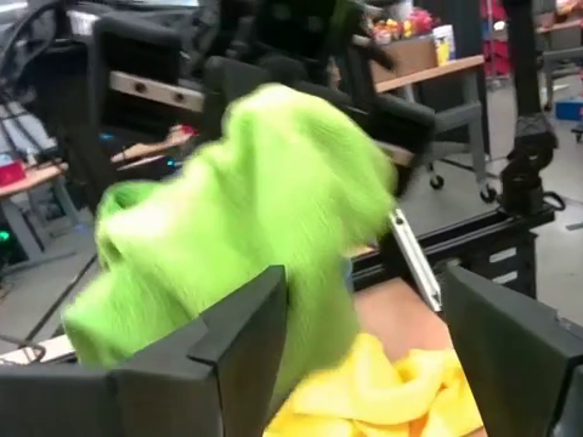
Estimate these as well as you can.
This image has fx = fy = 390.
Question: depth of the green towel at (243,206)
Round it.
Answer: 5 inches

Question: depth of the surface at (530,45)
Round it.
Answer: 19 inches

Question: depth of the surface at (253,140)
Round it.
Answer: 5 inches

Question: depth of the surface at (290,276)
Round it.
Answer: 4 inches

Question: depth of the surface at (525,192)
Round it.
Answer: 23 inches

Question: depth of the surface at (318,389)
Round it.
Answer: 14 inches

